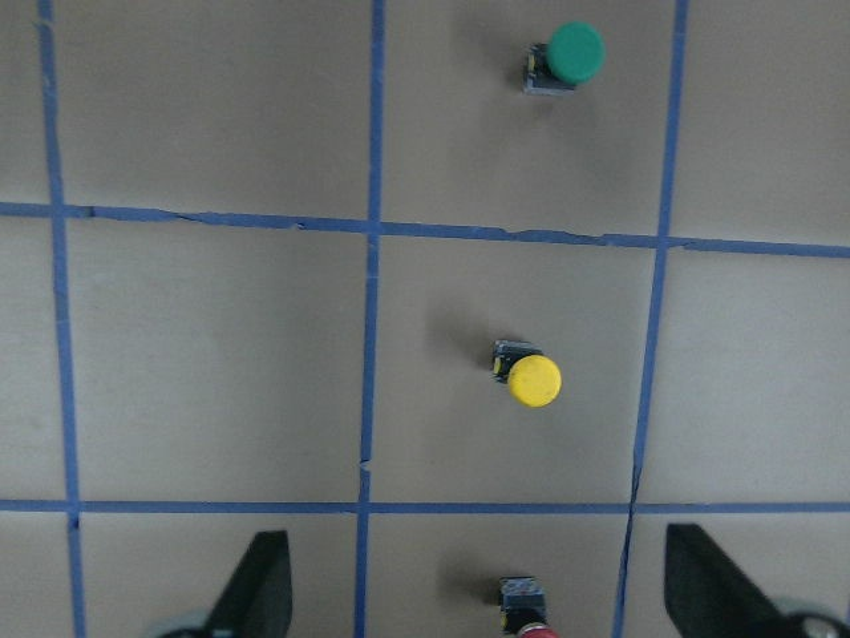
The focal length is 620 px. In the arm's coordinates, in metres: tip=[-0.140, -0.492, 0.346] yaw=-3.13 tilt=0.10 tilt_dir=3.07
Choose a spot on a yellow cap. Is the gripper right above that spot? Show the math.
Yellow cap: at (535, 375)
Where the gripper would land: (402, 339)
Error right in the image ~ 0.092 m
Error up in the image ~ -0.019 m
Image right, in the arm's axes = (cos(yaw), sin(yaw)) = (cos(-3.13), sin(-3.13)) = (-1.000, -0.012)
Image up, in the arm's axes = (-sin(yaw), cos(yaw)) = (0.012, -1.000)
Move = error right * image right + error up * image up = 0.092 * (-1.000, -0.012) + (-0.019) * (0.012, -1.000) = (-0.092, 0.018) m
Goal = tip + move = (-0.140, -0.492) + (-0.092, 0.018) = (-0.232, -0.474) m
Distance to move = sqrt((-0.092)**2 + 0.018**2) = 0.094 m
Lined up (within 0.02 m)? 0.094 >= 0.02, so no
